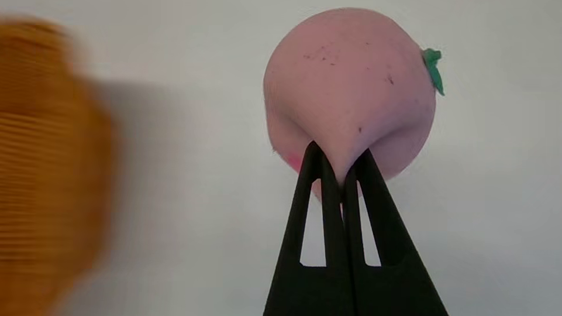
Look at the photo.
The spot at 131,189 has a depth from the camera of 34.3 cm.
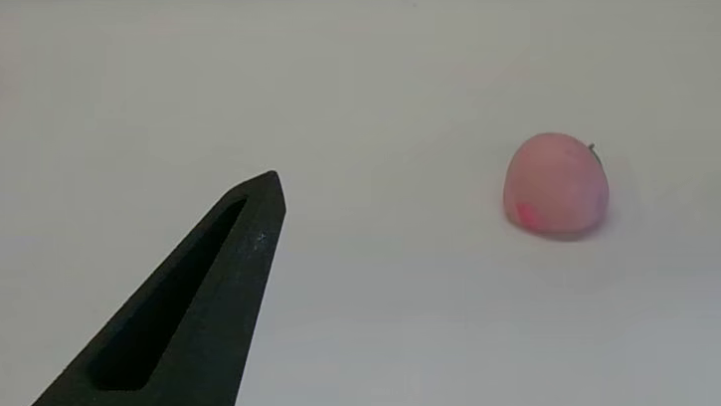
The peach at 556,185 has a depth from the camera of 36.4 cm.
